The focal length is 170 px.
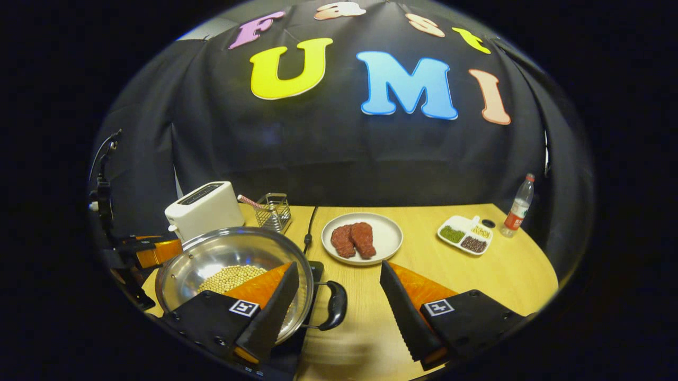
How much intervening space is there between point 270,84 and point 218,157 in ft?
1.34

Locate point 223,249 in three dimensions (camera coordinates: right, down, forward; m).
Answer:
(-0.231, 0.122, 0.263)

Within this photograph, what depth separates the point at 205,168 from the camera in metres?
0.59

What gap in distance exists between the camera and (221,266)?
0.795 feet

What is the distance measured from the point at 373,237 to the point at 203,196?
1.558 ft

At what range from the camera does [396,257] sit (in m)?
0.37

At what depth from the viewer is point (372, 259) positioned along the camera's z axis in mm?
362

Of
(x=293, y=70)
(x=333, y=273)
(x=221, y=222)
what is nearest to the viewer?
(x=333, y=273)

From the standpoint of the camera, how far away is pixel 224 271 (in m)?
0.24

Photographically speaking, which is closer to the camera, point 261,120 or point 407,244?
point 407,244

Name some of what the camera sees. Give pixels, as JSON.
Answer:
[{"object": "water bottle", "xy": [518, 205]}]

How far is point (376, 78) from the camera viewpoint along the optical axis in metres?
0.44

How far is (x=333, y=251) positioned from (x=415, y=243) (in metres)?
0.21

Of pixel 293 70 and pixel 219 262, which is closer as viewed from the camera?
pixel 219 262

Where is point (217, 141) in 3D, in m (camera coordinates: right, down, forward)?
(-0.519, -0.260, 0.553)

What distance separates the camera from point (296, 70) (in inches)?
16.92

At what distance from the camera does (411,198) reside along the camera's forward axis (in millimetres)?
616

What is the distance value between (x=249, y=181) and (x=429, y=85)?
82.5cm
